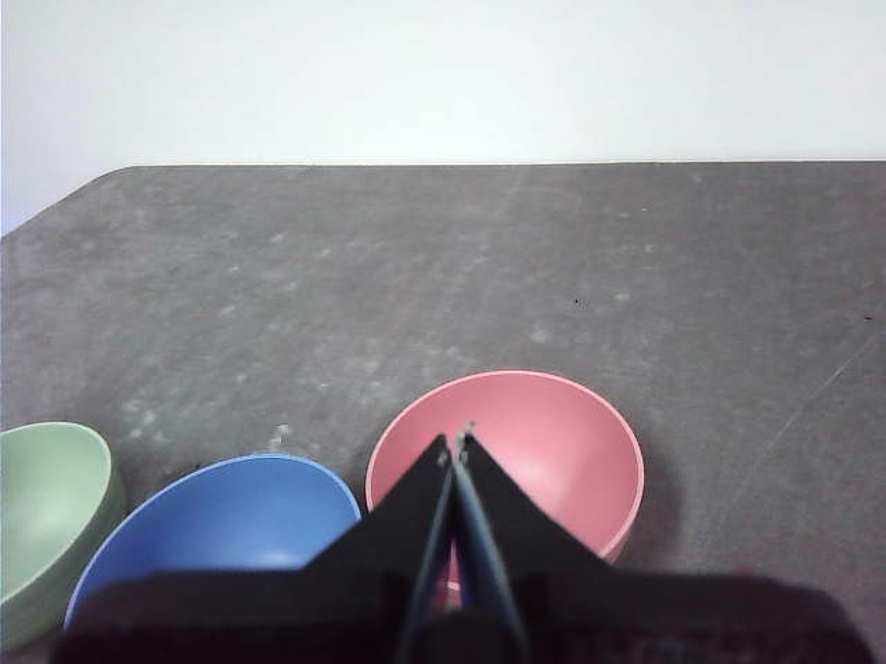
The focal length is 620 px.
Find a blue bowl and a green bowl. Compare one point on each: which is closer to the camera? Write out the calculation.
Blue bowl: at (259, 511), depth ≈ 37.6 cm
Green bowl: at (62, 490), depth ≈ 42.5 cm
Comparison: 37.6 < 42.5
Closer to the camera: blue bowl
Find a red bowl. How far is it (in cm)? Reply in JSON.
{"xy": [551, 432], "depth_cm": 39.7}
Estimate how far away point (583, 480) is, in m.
0.38
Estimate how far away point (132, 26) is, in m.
0.83
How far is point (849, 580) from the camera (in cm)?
33.4
